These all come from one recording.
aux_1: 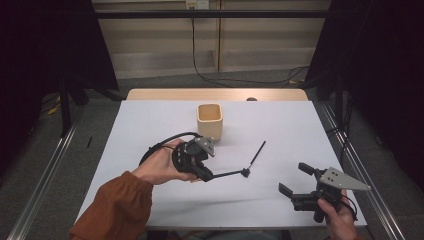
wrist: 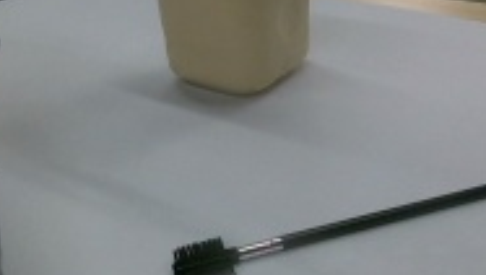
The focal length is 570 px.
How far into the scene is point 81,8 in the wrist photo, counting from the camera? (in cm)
57.4
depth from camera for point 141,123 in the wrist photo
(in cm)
36.2
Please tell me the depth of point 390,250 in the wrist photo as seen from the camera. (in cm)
24.8
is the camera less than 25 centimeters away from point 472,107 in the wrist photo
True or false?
False
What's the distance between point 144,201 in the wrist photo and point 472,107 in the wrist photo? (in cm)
20.4
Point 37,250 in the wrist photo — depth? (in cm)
26.4
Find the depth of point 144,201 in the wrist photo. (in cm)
29.1
